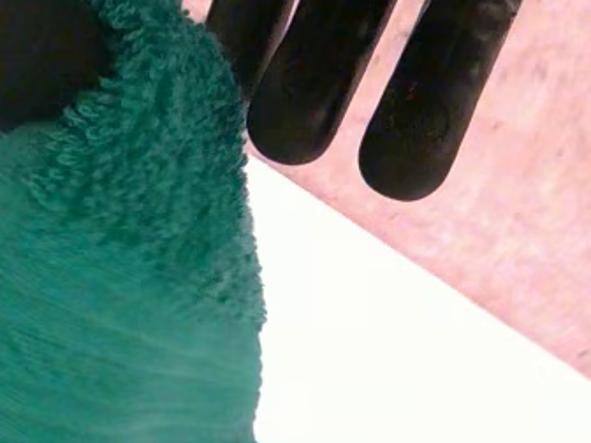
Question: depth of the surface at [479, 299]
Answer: 0.636 m

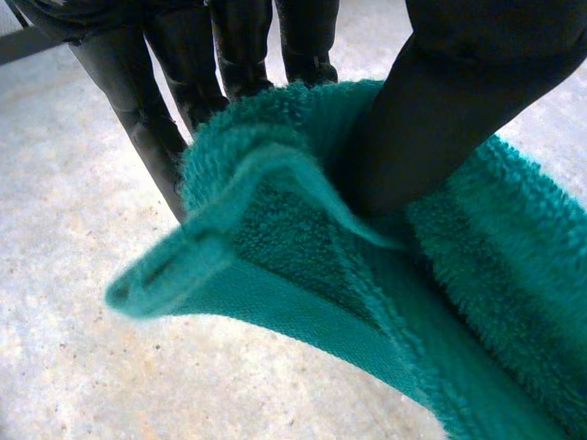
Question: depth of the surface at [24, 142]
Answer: 0.988 m

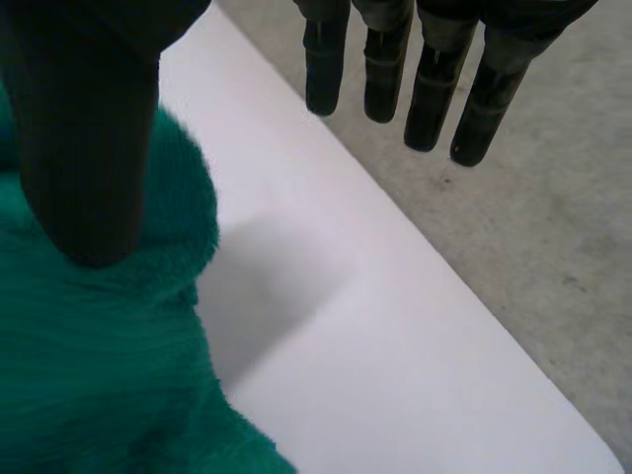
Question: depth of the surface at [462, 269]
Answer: 0.557 m

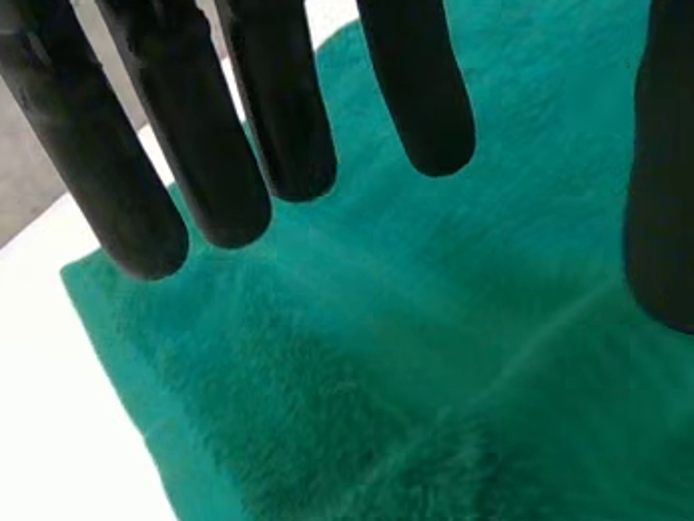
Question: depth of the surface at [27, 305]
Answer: 0.503 m

